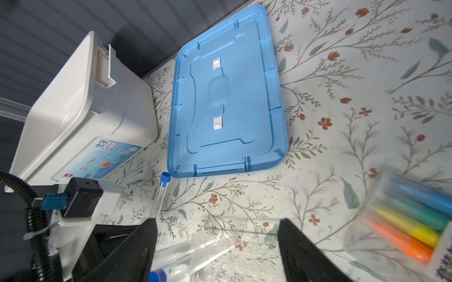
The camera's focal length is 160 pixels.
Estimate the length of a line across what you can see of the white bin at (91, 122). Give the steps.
True size ≈ 29.1 cm
Edges: (41, 94), (127, 159)
Size in pixels = sqrt((127 - 41)^2 + (159 - 94)^2) = 108 px
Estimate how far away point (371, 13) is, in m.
0.236
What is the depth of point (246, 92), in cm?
30.2
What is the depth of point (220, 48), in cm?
37.1
